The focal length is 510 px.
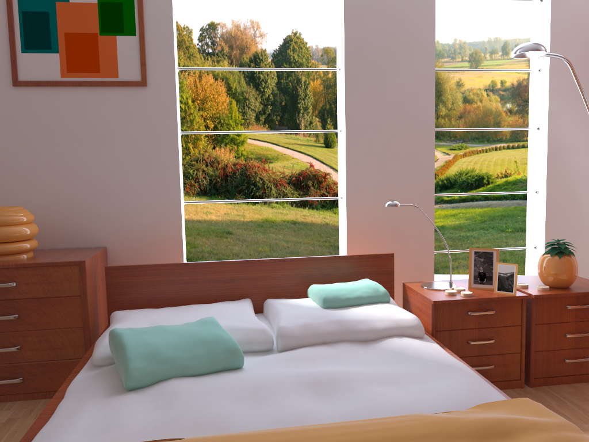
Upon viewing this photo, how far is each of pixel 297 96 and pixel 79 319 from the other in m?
3.15

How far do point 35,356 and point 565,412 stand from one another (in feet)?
7.41

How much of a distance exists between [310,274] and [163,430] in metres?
1.30

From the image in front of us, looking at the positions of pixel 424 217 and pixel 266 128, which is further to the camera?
pixel 266 128

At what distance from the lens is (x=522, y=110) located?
4.66 metres

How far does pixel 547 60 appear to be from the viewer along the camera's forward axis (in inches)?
115

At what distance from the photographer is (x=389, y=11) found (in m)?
2.75

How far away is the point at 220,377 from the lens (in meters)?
1.68

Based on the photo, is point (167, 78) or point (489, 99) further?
point (489, 99)

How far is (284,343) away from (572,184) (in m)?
2.08

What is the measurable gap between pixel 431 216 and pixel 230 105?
8.21 feet

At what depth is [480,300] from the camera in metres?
2.20

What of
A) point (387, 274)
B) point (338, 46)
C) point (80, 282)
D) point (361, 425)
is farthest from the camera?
point (338, 46)

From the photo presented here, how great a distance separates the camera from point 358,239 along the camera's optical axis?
2.84 m

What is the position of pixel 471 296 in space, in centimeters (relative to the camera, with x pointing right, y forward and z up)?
(78, 224, -33)

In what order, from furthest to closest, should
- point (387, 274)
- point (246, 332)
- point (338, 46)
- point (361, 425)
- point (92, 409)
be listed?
point (338, 46)
point (387, 274)
point (246, 332)
point (92, 409)
point (361, 425)

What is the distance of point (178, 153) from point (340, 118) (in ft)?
3.03

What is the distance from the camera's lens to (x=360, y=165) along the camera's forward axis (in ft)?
9.21

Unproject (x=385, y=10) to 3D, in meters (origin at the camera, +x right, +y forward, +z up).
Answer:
(0.49, 2.75, 1.13)

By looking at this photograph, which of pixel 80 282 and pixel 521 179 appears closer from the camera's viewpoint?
pixel 80 282

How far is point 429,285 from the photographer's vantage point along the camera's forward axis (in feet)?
8.01

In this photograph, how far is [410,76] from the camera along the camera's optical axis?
2799 mm

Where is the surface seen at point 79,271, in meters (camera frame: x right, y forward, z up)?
(-0.95, 2.26, -0.23)
